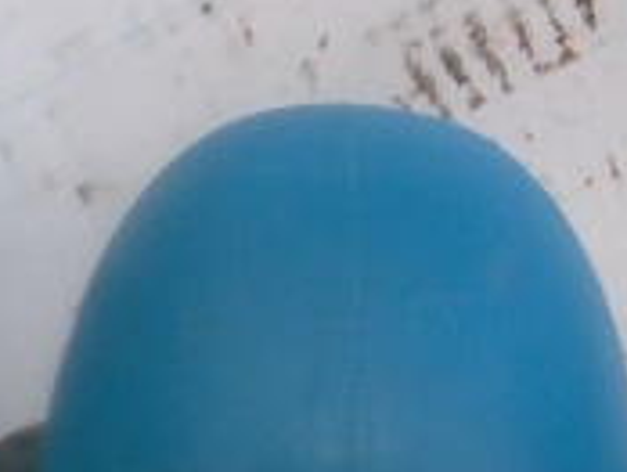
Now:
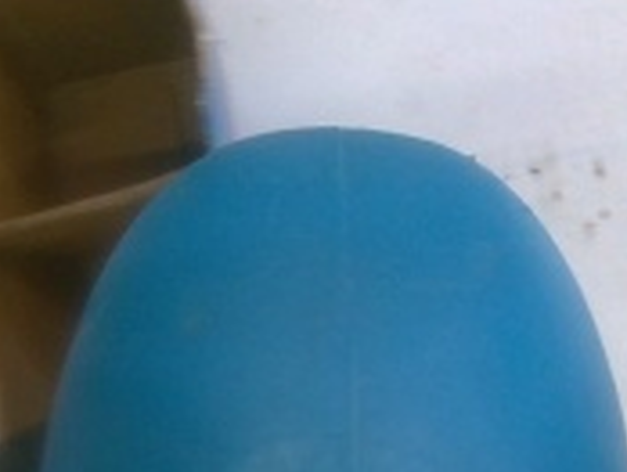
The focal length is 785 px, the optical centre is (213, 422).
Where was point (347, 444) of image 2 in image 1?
moved
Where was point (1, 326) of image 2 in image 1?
out of view
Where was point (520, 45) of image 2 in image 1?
out of view
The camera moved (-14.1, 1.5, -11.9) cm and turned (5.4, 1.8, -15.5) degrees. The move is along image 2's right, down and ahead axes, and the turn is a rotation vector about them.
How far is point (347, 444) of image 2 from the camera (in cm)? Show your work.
In image 1: it moved, so can't triangulate
Depth by eye ≈ 6.9 cm
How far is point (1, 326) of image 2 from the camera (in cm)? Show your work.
In image 1: out of view, so can't triangulate
Depth by eye ≈ 30.4 cm
